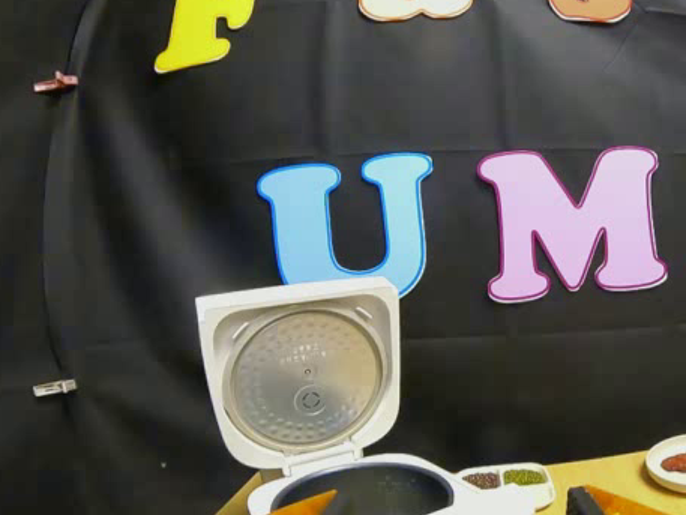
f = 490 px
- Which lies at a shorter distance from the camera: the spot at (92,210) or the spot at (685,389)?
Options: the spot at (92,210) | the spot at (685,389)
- the spot at (685,389)
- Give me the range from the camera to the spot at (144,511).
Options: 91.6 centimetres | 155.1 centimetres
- 91.6 centimetres
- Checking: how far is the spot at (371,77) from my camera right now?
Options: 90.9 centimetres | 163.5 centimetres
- 90.9 centimetres
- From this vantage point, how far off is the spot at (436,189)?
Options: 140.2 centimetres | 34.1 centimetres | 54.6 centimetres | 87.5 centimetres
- 87.5 centimetres
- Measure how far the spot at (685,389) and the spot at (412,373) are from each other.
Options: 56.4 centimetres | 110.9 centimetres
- 56.4 centimetres
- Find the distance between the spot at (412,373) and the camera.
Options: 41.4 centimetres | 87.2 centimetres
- 87.2 centimetres
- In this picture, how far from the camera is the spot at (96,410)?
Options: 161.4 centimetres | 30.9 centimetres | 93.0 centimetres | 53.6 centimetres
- 93.0 centimetres
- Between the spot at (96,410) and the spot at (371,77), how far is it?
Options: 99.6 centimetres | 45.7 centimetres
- 99.6 centimetres
